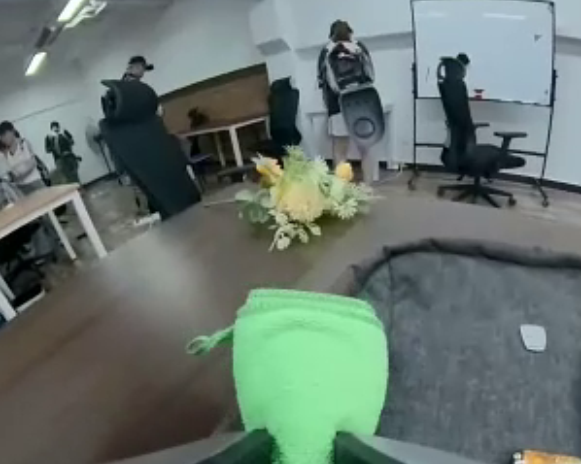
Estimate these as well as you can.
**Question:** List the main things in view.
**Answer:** Flowers, tables, office chairs, whiteboard, people, green cloth item, grey fabric

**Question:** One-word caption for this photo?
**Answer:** Office

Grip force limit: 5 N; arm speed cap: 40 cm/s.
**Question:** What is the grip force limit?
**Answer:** 5 N

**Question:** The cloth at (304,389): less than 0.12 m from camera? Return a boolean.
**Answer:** true

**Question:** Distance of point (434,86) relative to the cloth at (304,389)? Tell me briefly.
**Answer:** Best guess: 2.990 m.

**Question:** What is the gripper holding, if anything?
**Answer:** The gripper is holding a bright green cloth item with a small loop.

